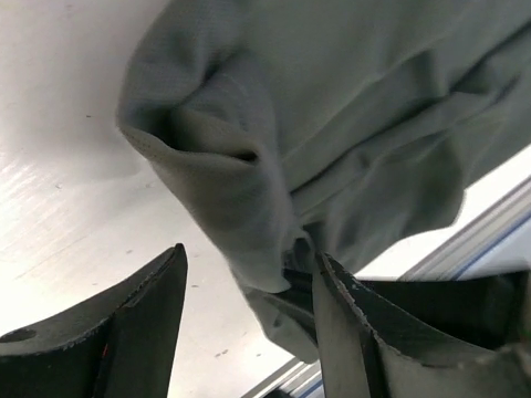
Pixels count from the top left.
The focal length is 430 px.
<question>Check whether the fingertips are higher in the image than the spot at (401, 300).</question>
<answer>Yes.</answer>
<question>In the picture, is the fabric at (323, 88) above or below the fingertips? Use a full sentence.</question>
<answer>In the picture, the fabric at (323, 88) is above the fingertips.</answer>
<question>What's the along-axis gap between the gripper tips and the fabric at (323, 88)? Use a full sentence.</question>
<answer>The fingertips would draw level with the fabric at (323, 88) after a forward move of 0.074 metres.</answer>
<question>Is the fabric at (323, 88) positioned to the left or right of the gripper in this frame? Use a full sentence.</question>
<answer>In the photo, the fabric at (323, 88) is found to the right of the gripper.</answer>
